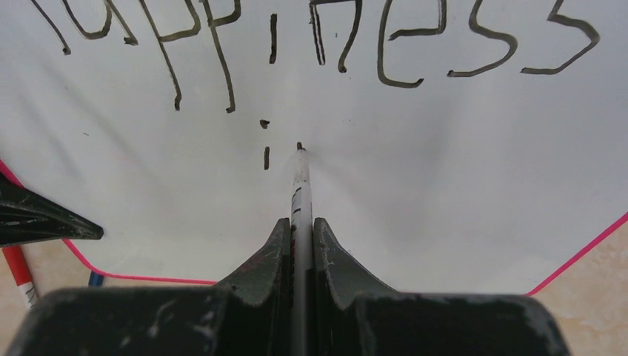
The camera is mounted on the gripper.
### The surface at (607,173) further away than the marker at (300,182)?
yes

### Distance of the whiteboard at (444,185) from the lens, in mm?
Looks like 205 mm.

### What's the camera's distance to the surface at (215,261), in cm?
About 27.6 cm.

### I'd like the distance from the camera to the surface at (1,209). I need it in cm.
Approximately 21.0 cm.

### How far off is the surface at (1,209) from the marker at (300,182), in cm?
It's about 20.7 cm.

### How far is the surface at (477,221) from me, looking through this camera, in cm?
22.9 cm or so.

